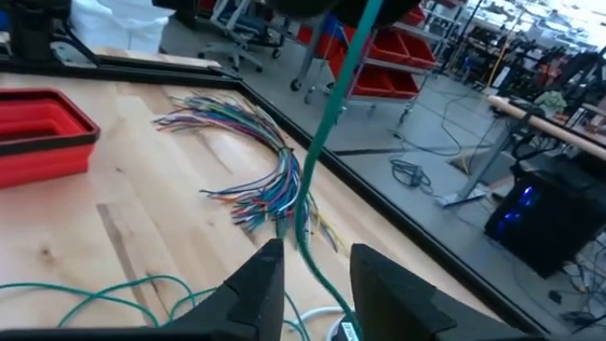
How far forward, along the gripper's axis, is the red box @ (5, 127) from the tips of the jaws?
Something like 289 mm.
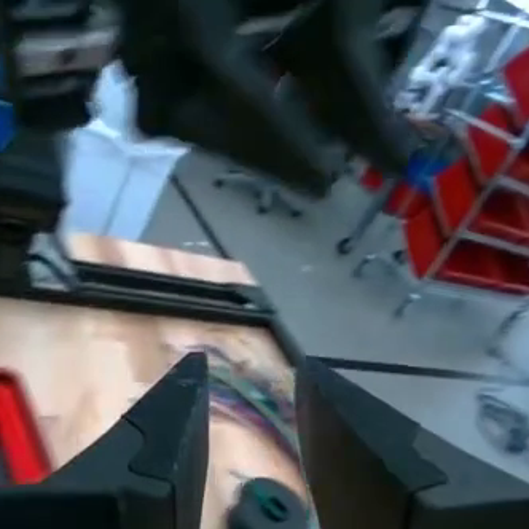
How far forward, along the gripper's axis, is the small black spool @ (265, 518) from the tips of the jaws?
Something like 232 mm.
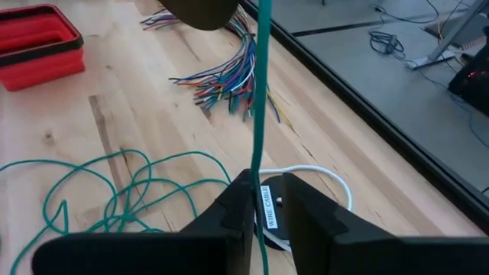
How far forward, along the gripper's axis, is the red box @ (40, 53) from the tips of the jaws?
Something like 224 mm.
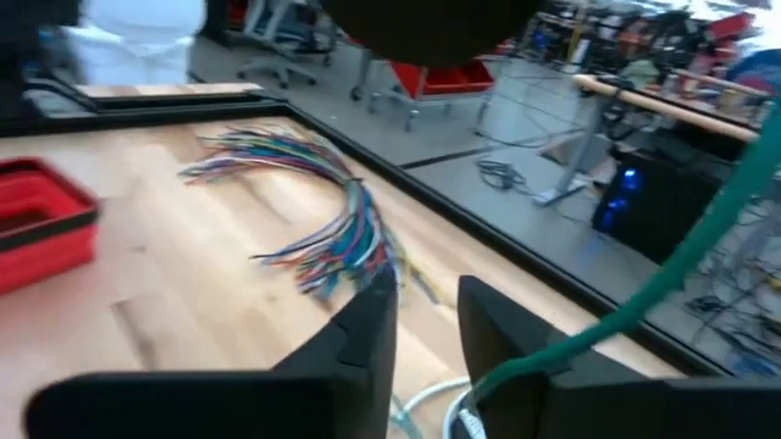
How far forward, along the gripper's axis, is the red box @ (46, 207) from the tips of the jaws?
Something like 236 mm.
